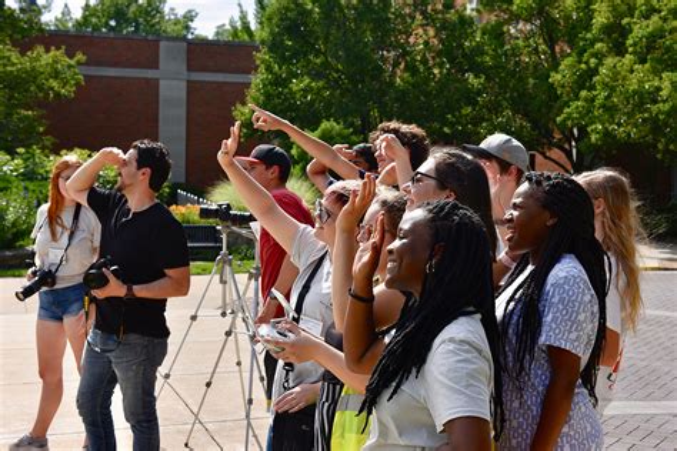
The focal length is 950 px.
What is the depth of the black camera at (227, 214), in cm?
581.2
